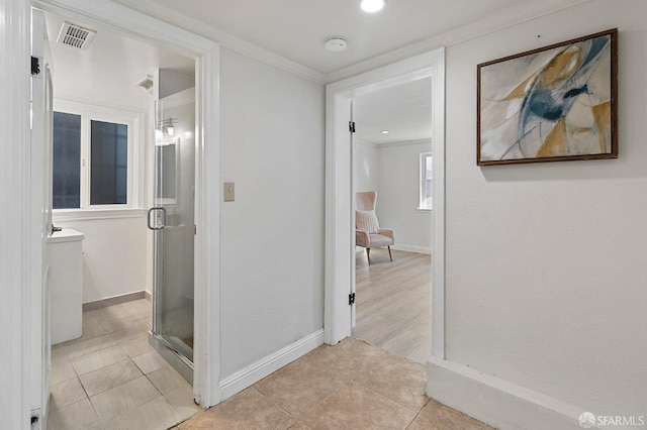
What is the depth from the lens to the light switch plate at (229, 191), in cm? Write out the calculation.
Edges: (229, 181), (228, 202)
Actual span across the line of sight ≈ 12.7 cm
Apparent span = sqrt((229 - 228)^2 + (202 - 181)^2) = 21 px
Focal length ≈ 320 px
Distance = focal length * actual span / apparent span = 320 * 12.7 / 21 = 193.5 cm
